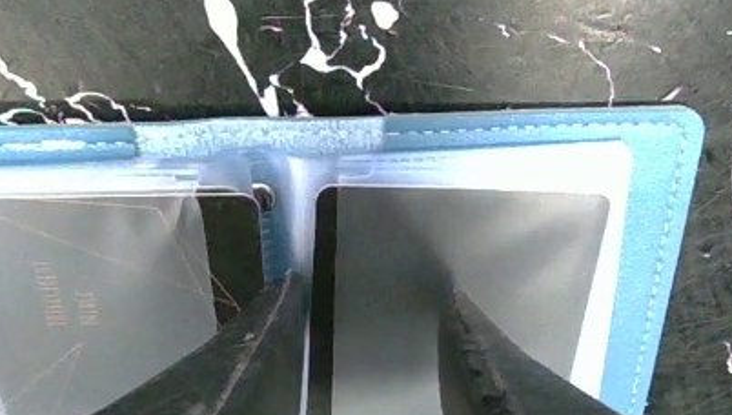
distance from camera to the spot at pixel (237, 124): 6 in
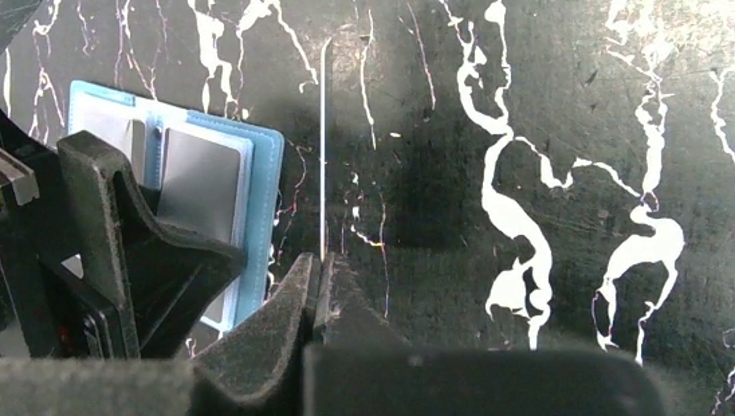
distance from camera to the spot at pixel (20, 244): 6 in
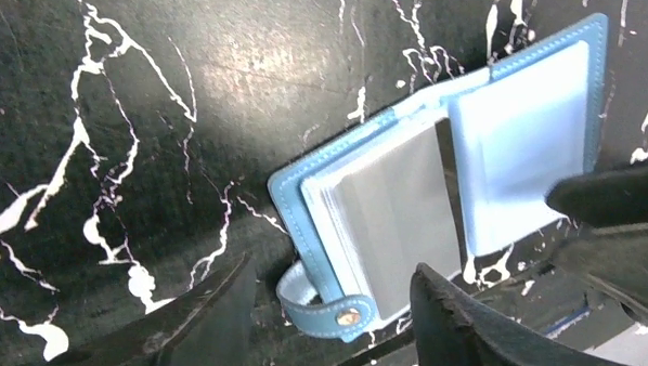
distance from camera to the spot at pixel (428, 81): 7 in
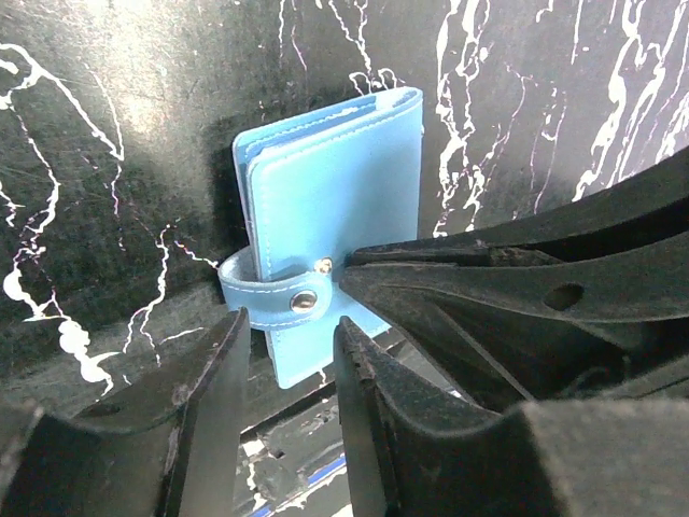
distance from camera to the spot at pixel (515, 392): 6 in
